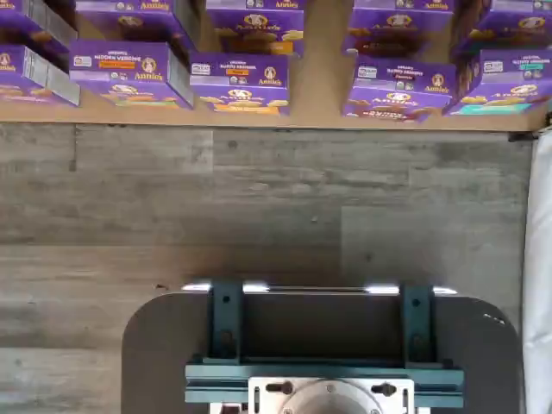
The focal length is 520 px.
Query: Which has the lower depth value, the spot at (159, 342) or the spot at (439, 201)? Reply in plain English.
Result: The spot at (159, 342) is in front.
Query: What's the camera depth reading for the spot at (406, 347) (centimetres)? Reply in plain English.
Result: I'd say 62.5cm.
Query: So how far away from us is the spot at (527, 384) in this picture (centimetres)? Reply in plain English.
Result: Maybe 97.4cm.
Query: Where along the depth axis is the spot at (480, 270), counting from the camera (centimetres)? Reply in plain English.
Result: Approximately 98.5cm.
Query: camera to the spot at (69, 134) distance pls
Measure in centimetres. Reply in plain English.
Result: It's roughly 100.7cm from the lens.
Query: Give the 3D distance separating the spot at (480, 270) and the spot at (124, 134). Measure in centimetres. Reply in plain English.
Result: Roughly 72.6cm.
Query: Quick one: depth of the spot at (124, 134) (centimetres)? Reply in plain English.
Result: Around 100.5cm.
